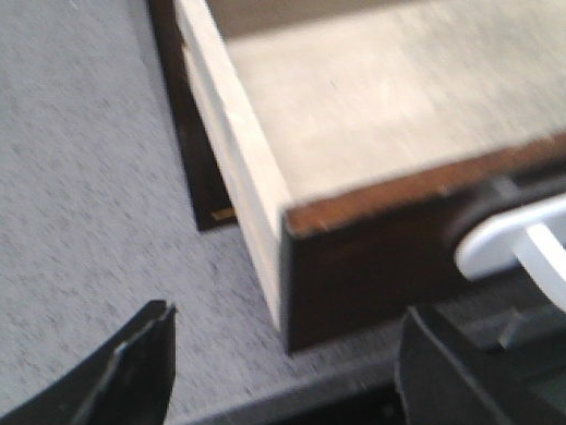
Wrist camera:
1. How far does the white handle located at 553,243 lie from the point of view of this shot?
approximately 16.6 cm
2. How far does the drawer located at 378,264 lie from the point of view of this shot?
approximately 16.2 cm
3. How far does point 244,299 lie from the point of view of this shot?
approximately 33.0 cm
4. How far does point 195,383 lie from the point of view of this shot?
approximately 30.0 cm
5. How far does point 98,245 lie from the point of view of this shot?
approximately 35.5 cm
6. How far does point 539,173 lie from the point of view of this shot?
approximately 15.4 cm
